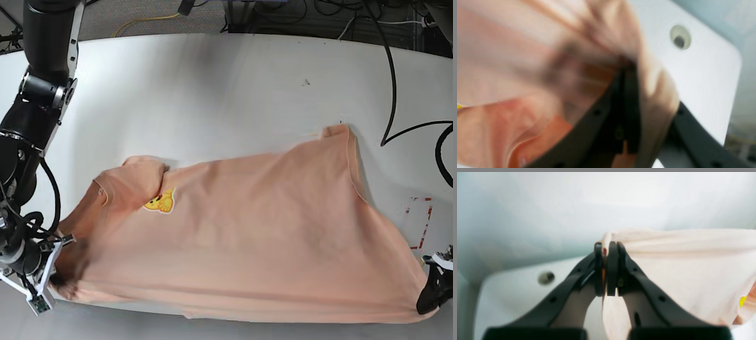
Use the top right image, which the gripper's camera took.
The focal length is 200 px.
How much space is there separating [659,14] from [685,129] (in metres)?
0.475

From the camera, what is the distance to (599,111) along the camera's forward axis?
88 mm

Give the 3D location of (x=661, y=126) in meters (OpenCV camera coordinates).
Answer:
(0.024, 0.018, 0.084)

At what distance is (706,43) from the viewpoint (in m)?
0.527

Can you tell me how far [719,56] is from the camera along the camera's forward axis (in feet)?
1.745

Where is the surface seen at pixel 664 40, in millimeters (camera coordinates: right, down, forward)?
(143, -105, 484)

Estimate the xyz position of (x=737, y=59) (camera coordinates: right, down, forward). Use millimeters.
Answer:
(391, -76, 554)

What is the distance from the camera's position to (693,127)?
7.2 centimetres

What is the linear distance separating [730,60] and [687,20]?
0.174 metres

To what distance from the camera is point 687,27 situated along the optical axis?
1.693ft

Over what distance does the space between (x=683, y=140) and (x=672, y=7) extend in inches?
20.42

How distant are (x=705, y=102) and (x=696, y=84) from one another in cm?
5.3

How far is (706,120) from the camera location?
0.475 m

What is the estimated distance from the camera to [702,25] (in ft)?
1.754

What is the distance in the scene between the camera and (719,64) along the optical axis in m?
0.525

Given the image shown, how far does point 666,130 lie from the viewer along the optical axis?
3.33 inches

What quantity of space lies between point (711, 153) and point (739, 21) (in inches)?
27.46

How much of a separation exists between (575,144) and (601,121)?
14mm
